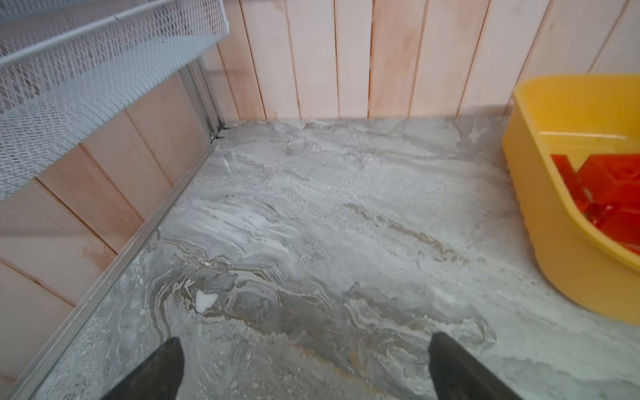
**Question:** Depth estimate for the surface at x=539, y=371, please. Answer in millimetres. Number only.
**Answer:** 164

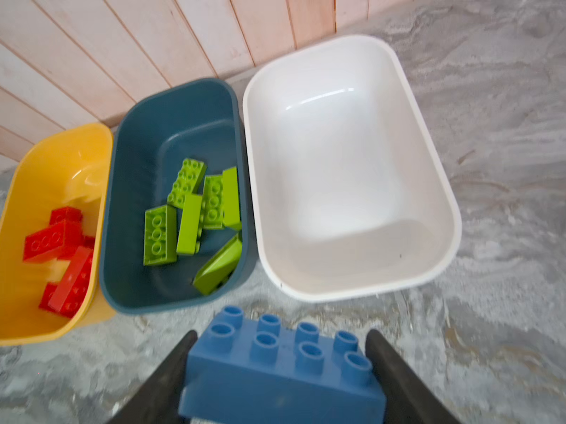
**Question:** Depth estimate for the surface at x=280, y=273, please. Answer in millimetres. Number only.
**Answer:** 213

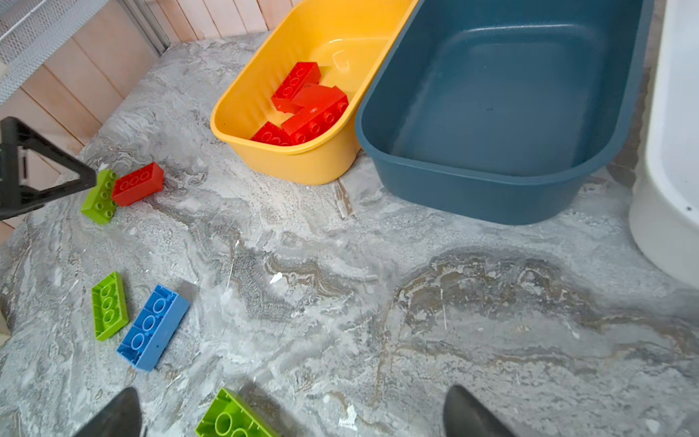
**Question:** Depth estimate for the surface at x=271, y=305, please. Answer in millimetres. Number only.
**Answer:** 288

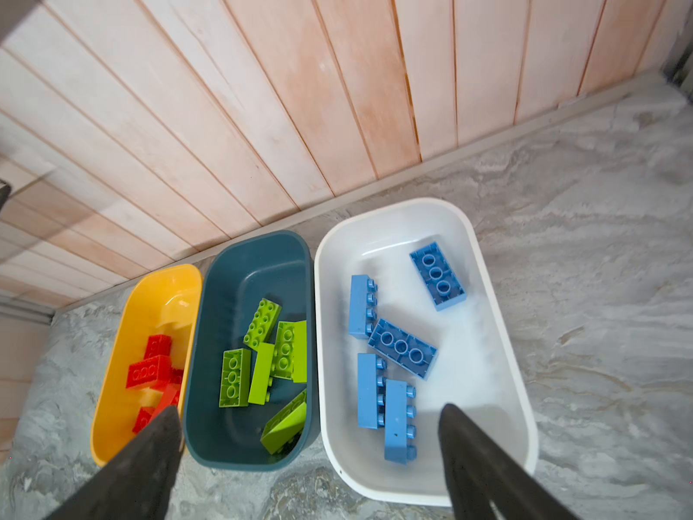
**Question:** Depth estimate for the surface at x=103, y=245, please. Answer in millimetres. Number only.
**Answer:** 500

